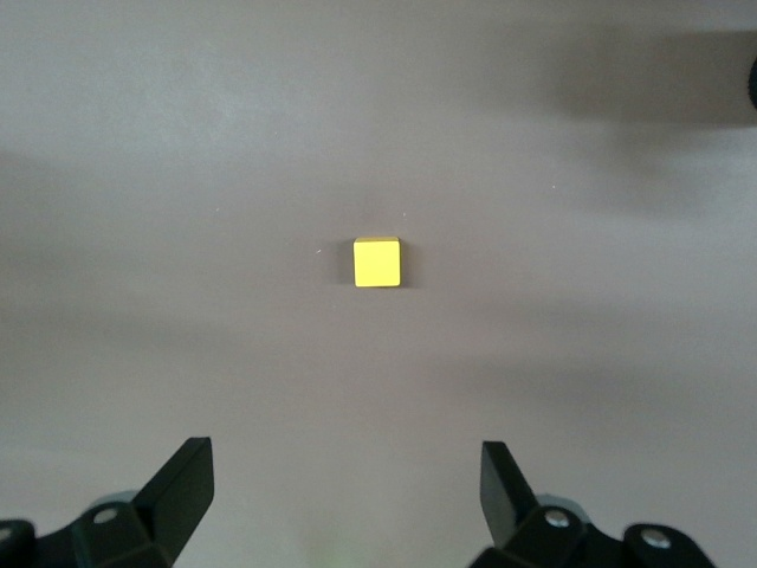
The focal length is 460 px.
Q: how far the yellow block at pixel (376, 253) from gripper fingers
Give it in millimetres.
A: 351 mm from the fingertips.
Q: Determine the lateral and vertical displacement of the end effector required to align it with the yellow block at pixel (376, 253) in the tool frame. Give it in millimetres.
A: Move the gripper 9 mm right and 55 mm up.
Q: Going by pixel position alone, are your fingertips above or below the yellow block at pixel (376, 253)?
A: The fingertips appear below the yellow block at pixel (376, 253) in the photo.
